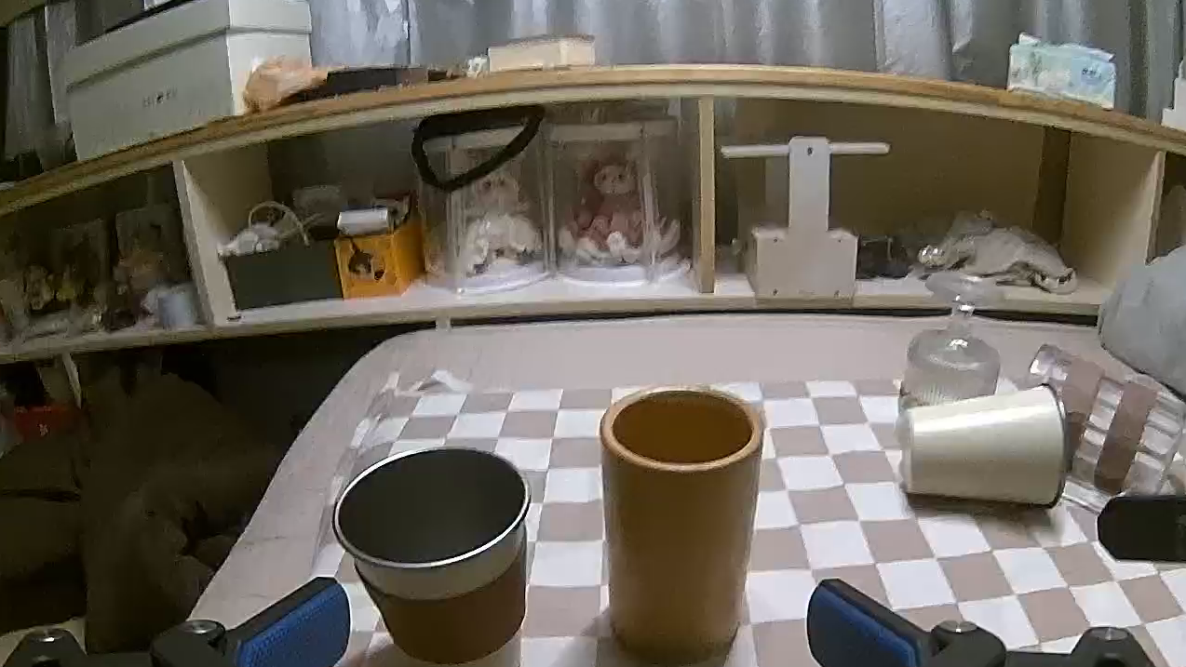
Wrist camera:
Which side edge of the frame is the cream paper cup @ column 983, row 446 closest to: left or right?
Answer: right
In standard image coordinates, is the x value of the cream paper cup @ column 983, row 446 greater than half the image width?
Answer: yes
